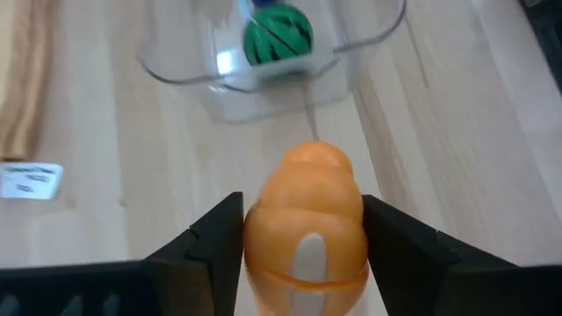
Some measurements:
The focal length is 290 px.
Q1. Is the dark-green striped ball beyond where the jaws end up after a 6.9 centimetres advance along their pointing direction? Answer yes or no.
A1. Yes.

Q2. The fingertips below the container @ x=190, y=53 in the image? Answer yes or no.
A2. Yes.

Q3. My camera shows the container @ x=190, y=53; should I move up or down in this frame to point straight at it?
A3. up

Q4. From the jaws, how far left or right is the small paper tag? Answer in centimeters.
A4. left: 26

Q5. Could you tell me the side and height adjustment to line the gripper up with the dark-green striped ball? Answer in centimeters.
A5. left: 1; up: 7

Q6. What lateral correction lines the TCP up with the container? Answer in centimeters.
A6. left: 11

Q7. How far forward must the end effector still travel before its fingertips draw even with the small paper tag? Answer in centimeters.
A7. 15

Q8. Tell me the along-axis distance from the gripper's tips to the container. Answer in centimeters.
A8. 21

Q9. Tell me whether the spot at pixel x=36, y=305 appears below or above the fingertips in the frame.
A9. Below.

